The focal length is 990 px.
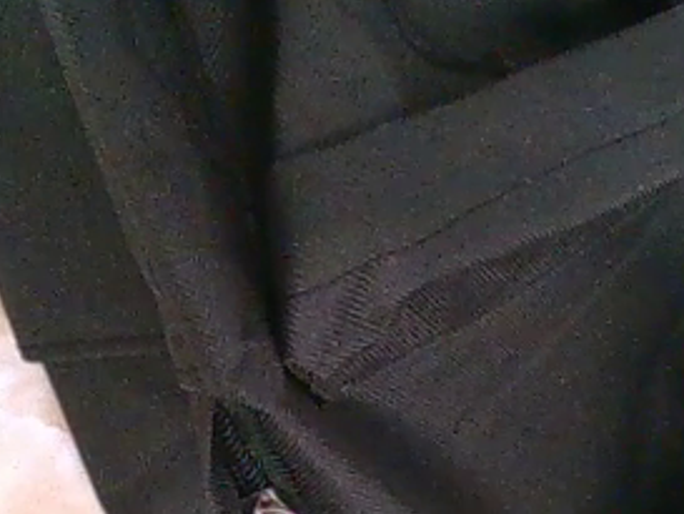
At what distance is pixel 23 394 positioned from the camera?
25.0cm

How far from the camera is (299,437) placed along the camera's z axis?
7.10 inches

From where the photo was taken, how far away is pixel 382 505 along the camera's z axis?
0.621 feet

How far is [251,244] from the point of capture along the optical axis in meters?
0.178

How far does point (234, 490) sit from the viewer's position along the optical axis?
0.181 meters
